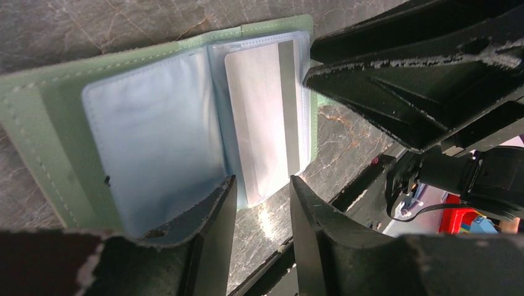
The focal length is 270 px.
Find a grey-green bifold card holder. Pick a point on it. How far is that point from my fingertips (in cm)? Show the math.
Where the fingertips would meet: at (262, 182), depth ≈ 14.9 cm
Grey-green bifold card holder: at (135, 123), depth ≈ 10.7 cm
Ahead = object depth − fingertip depth = 10.7 − 14.9 = -4.2 cm
Right of the fingertips ≈ -5.0 cm
Down from the fingertips ≈ -2.9 cm
Distance = √(ahead² + right² + down²) = √((-4.2)² + (-5.0)² + (-2.9)²) = 7.1 cm
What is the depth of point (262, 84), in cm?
14.5
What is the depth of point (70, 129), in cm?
9.5
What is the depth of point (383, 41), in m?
0.152
